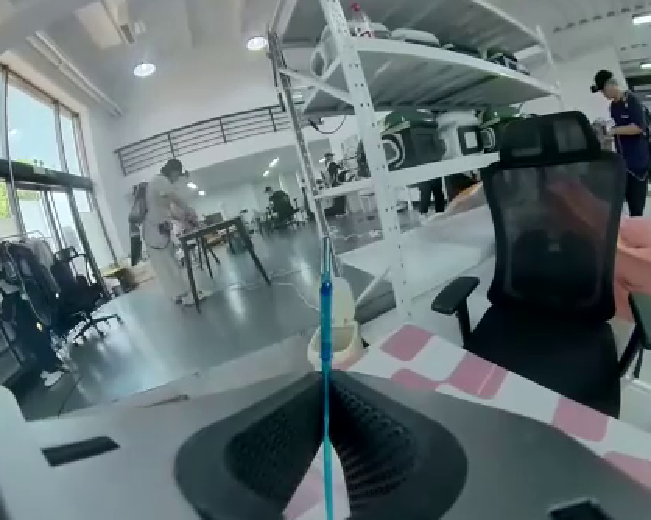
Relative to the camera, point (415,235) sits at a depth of 1.304 m.
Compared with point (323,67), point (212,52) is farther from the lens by 3.882 m.
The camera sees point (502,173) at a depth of 0.732 m.
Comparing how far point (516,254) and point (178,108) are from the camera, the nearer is point (516,254).
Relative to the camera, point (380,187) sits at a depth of 0.660 m.
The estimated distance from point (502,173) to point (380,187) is 0.524 m.
